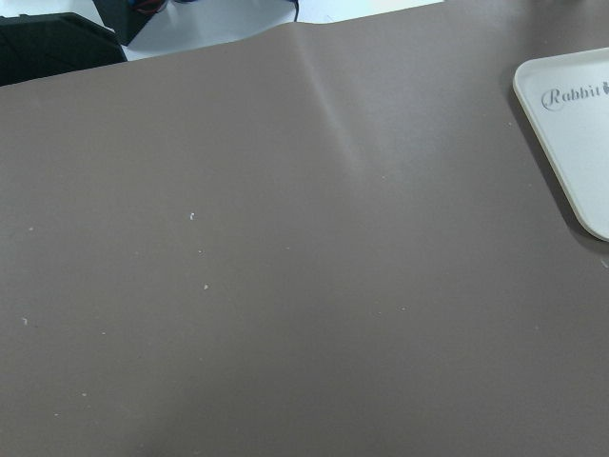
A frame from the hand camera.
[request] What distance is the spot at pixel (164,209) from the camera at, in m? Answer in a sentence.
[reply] From the viewpoint of this photo, the spot at pixel (164,209) is 0.42 m away.
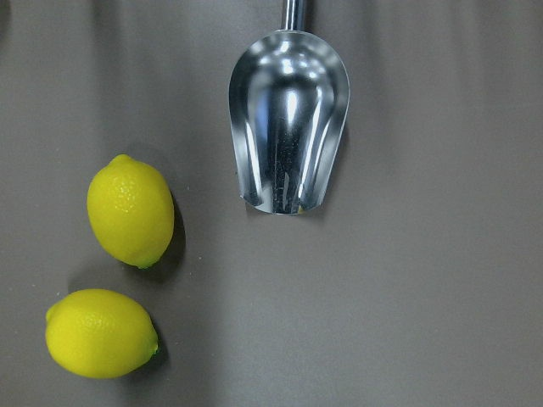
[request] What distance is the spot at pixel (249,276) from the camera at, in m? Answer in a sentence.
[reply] From the viewpoint of this photo, the spot at pixel (249,276) is 0.36 m away.
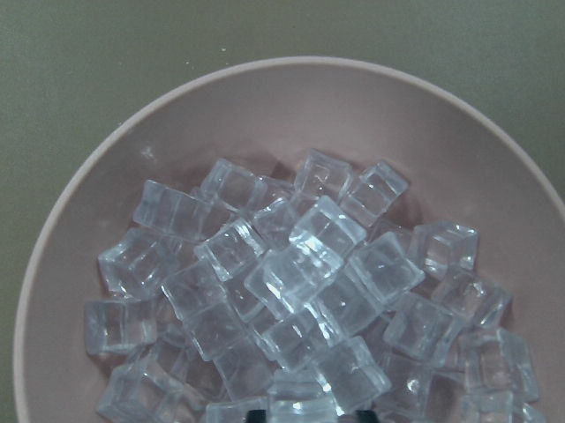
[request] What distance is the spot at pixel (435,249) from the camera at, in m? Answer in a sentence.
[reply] From the viewpoint of this photo, the spot at pixel (435,249) is 0.19 m away.
